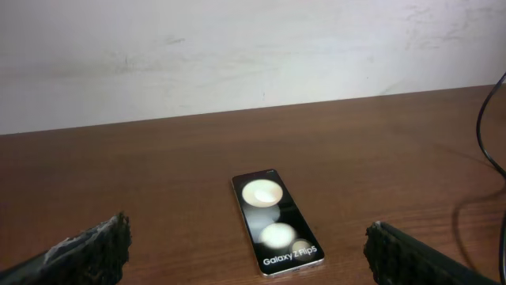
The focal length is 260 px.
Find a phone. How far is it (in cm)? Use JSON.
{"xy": [288, 252], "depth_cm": 27.4}
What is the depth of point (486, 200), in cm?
33.3
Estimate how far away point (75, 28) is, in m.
0.493
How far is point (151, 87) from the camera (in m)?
0.568
